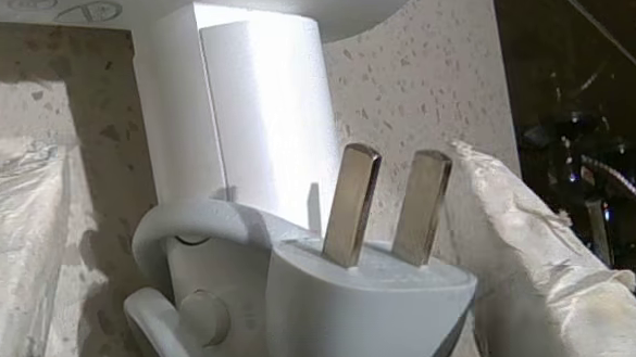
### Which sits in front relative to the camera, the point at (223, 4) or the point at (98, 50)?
The point at (223, 4)

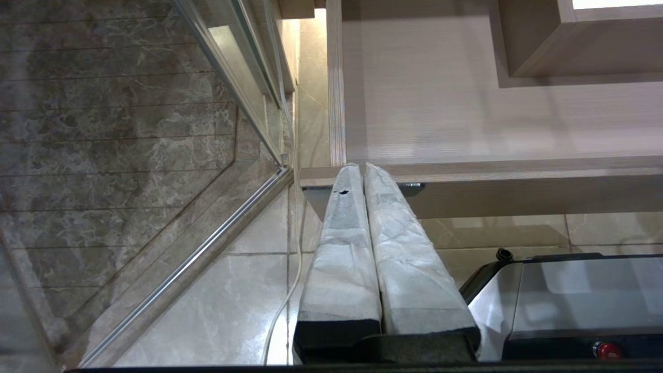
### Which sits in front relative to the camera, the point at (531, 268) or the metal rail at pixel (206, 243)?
The point at (531, 268)

